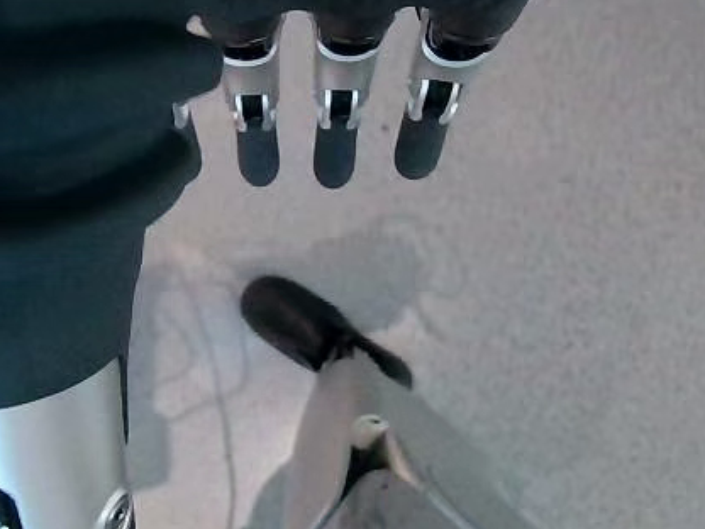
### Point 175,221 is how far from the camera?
58.7 cm

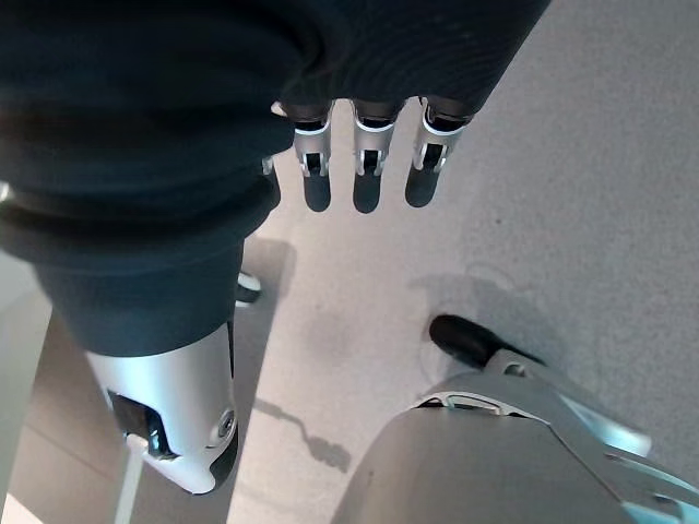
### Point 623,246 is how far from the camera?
56.0 cm

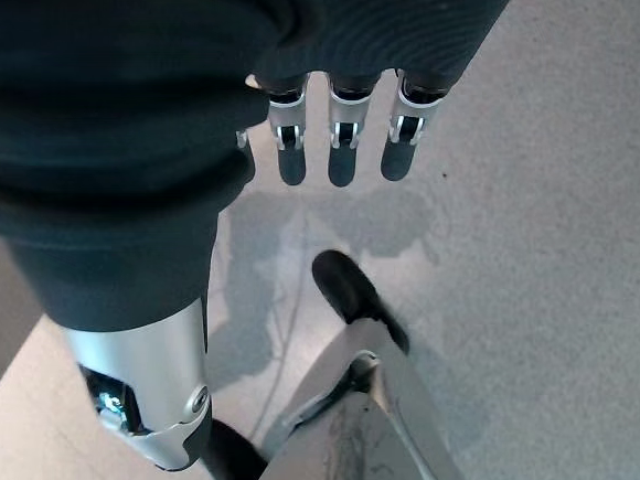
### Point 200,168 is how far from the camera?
7.3 cm

